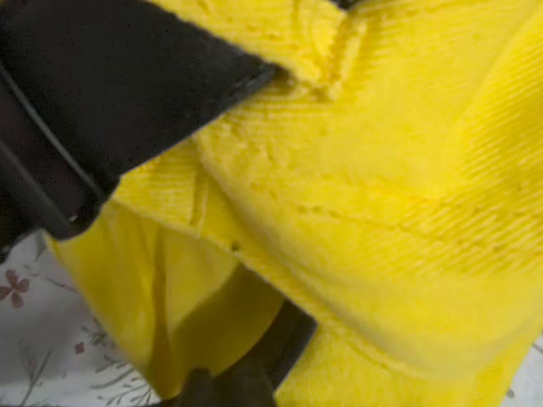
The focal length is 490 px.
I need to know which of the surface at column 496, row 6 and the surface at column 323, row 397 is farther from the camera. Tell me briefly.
Probably the surface at column 323, row 397.
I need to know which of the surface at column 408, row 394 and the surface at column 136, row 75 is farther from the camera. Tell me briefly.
Probably the surface at column 408, row 394.
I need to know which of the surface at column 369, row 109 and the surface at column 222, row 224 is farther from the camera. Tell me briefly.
Probably the surface at column 222, row 224.
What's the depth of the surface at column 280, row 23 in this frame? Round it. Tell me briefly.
Around 7 centimetres.
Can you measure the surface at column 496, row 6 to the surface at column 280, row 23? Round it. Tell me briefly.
I'd say 4 centimetres.
